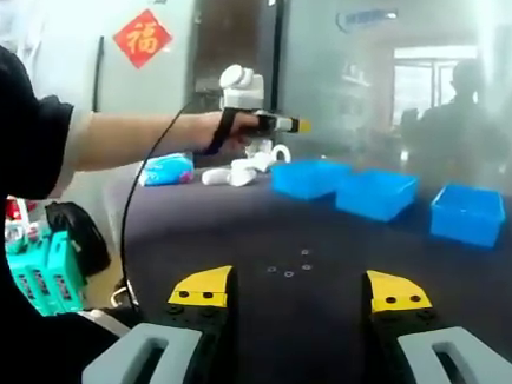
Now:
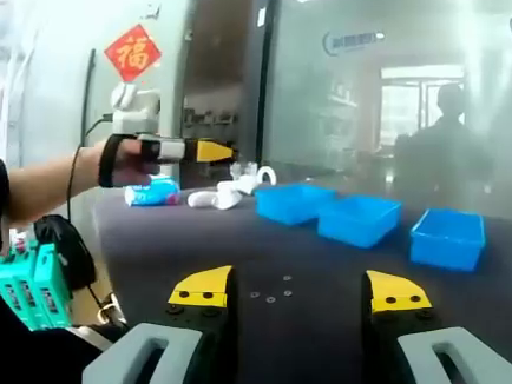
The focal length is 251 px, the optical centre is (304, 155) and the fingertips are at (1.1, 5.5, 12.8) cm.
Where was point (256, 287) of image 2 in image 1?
[273, 262]
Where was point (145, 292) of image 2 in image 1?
[158, 273]
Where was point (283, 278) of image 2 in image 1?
[301, 252]
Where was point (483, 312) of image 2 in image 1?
[499, 294]
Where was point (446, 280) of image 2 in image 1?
[465, 257]
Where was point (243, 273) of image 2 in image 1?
[258, 252]
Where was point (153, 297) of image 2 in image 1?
[167, 278]
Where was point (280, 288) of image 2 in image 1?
[298, 262]
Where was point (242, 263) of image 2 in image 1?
[258, 239]
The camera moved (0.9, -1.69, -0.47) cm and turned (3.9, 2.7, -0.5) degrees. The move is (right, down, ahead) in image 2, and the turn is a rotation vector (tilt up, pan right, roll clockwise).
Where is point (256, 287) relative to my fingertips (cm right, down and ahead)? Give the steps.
In image 1: (273, 262)
Lens distortion: too large to triangulate
Depth ≈ 26.8 cm
Right of the camera ≈ -5.8 cm
Down from the camera ≈ 15.9 cm
Offset = (right, down, depth) − fingertips = (-5.8, 15.9, 26.8) − (1.1, 5.5, 12.8) = (-6.9, 10.4, 14.0) cm
Would the fingertips close on that exact spot? no
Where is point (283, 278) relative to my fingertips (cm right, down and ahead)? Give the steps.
In image 1: (301, 252)
Lens distortion: too large to triangulate
Depth ≈ 29.5 cm
Right of the camera ≈ -2.7 cm
Down from the camera ≈ 15.9 cm
Offset = (right, down, depth) − fingertips = (-2.7, 15.9, 29.5) − (1.1, 5.5, 12.8) = (-3.8, 10.4, 16.7) cm
Would the fingertips close on that exact spot? no
